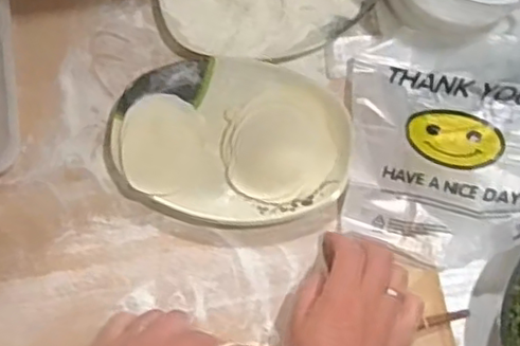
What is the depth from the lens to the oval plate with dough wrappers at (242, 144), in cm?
56.1
